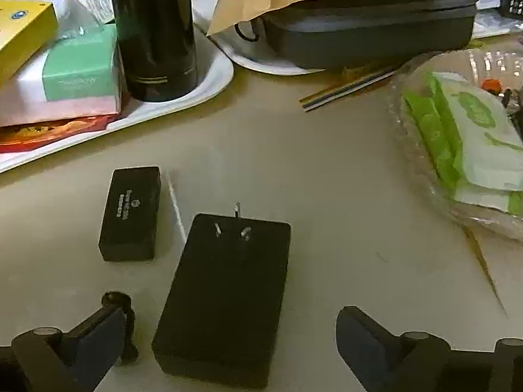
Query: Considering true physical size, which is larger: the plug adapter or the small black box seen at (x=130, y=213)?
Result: the plug adapter
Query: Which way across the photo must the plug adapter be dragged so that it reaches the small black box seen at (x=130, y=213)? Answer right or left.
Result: left
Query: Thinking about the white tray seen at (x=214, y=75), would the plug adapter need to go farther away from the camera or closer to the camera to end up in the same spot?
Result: farther
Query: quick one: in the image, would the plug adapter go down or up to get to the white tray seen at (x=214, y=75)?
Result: up
